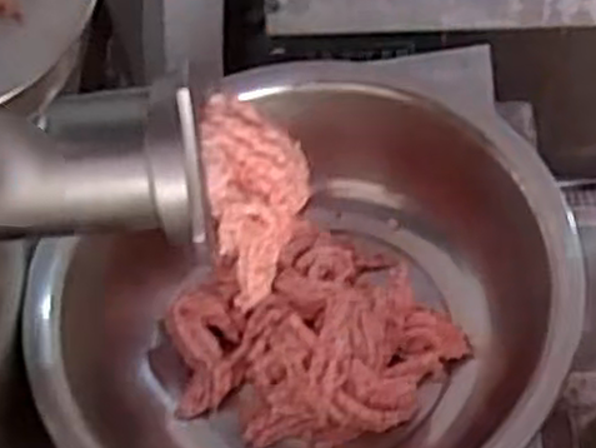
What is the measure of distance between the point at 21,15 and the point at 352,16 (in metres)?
0.53

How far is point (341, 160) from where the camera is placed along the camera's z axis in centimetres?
72.3

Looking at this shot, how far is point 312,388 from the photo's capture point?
610 mm

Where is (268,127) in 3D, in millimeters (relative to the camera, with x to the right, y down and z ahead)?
(-15, -51, 490)

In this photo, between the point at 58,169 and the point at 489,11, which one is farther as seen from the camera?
the point at 489,11

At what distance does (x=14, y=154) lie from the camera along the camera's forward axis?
18.69 inches

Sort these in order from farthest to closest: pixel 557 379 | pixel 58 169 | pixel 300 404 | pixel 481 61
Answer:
pixel 481 61
pixel 300 404
pixel 557 379
pixel 58 169

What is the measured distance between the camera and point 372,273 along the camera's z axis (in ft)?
2.41

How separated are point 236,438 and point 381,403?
120mm

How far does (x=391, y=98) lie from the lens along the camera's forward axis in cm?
70.7

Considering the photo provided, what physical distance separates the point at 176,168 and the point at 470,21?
0.49 metres

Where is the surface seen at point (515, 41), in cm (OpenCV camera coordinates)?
(21.3, -17.8, 87.7)

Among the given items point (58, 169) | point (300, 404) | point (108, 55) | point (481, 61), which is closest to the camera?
point (58, 169)

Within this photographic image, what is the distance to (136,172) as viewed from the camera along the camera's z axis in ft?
1.57

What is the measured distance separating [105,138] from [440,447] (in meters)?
0.33

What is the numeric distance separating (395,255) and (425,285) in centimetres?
4.5

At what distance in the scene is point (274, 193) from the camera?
19.58 inches

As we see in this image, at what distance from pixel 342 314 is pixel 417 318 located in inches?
3.00

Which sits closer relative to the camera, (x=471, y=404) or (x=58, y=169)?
(x=58, y=169)

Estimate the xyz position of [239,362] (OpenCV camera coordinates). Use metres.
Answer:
(-0.043, 0.104, 0.688)

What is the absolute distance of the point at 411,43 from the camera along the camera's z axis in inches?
34.68

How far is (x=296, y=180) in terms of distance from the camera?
0.53 metres

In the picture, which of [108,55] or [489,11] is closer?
[489,11]
